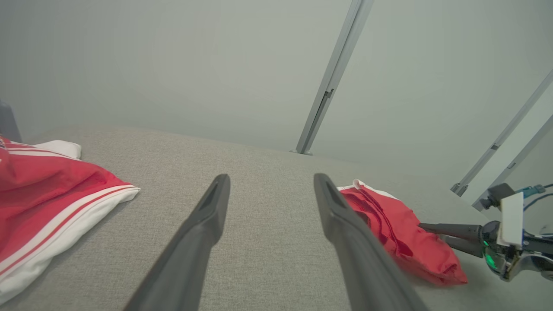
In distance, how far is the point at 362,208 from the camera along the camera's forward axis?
307mm

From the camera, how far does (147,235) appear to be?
23.1 cm

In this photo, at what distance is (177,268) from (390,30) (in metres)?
0.880

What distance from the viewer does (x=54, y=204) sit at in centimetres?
20.1

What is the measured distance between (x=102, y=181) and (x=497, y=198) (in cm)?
52.2

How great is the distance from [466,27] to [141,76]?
111.3cm

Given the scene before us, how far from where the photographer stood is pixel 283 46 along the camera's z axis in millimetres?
666

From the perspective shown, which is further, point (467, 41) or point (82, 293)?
point (467, 41)

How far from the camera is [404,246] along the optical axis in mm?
265

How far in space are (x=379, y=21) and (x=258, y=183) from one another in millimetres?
683

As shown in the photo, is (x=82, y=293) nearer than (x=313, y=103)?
Yes

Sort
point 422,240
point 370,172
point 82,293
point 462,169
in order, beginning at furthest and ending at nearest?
point 462,169, point 370,172, point 422,240, point 82,293

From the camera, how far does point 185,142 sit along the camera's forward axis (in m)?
0.435

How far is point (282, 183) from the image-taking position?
38.3 cm

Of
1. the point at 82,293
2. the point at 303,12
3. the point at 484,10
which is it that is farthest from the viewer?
the point at 484,10

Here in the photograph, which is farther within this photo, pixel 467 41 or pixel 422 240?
pixel 467 41

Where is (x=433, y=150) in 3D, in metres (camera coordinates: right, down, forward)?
(0.748, -0.002, 1.000)

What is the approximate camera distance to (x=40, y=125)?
624 millimetres

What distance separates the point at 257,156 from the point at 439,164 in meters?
1.043

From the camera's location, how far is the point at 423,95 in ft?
2.770

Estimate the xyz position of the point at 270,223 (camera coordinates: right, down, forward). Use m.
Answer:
(-0.007, 0.099, 0.292)

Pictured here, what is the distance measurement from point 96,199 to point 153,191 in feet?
0.222

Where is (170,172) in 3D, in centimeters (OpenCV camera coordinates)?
(-16.2, 3.4, 32.9)
